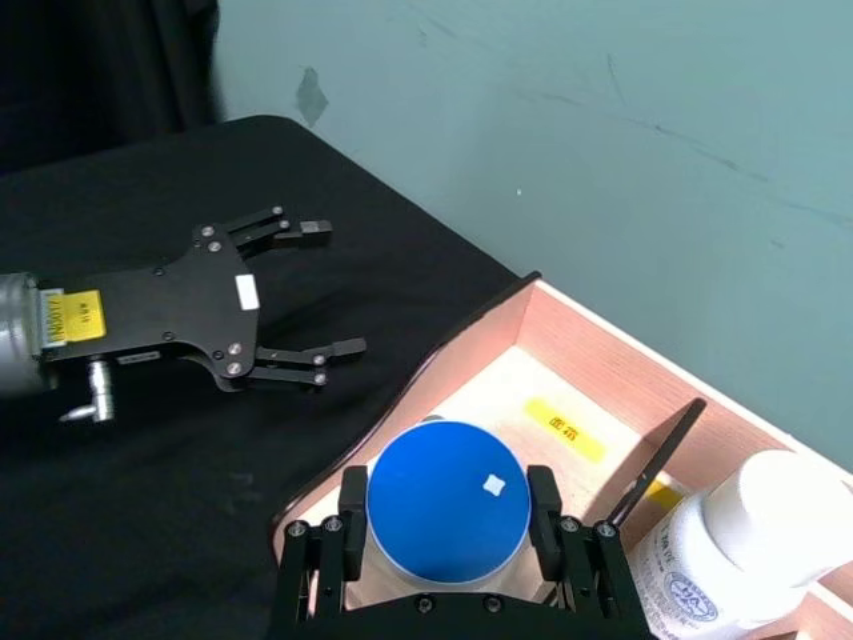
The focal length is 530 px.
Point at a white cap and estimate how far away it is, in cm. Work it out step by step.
Position in the image: (780, 514)
Opposite edges: (737, 565), (835, 478)
Size in the image = sqrt((835 - 737)^2 + (565 - 478)^2) = 131 px
Real size: about 4.0 cm
Depth = focal length * real size / size in the image = 530 * 4.0 / 131 = 16.2 cm
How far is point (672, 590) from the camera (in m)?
0.185
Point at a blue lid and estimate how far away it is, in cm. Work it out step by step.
Position in the image: (448, 499)
Opposite edges: (367, 501), (528, 501)
Size in the image = 528 - 367 = 161 px
Real size: about 4.9 cm
Depth = focal length * real size / size in the image = 530 * 4.9 / 161 = 16.1 cm
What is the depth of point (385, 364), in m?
0.427
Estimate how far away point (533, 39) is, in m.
0.406
